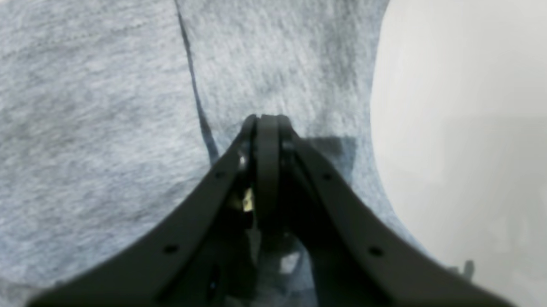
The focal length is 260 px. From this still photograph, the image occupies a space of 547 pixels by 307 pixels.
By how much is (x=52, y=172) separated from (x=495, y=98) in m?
0.200

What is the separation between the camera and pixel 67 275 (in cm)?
11.6

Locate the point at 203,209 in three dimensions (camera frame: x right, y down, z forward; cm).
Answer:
(-1.8, 1.5, 6.9)

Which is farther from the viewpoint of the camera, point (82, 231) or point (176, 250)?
point (82, 231)

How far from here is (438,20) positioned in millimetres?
109

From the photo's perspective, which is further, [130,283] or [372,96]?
[372,96]

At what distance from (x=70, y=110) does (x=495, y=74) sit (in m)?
0.187

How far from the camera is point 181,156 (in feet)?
0.380

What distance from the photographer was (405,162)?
0.120m

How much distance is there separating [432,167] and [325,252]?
81mm

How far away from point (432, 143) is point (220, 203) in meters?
0.101

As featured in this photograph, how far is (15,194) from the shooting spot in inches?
4.48

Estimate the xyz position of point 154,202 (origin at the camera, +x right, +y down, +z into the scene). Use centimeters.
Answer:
(-5.4, 2.2, 11.6)

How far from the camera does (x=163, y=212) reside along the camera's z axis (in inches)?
4.59

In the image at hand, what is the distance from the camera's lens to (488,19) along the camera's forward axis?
0.109 metres

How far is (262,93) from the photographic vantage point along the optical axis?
0.387ft

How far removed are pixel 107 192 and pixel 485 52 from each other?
176mm

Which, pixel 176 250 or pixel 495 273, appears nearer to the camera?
pixel 176 250

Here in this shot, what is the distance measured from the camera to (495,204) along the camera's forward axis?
12.5cm

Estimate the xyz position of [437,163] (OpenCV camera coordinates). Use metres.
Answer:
(0.076, 0.005, 0.120)

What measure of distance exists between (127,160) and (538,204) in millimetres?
197
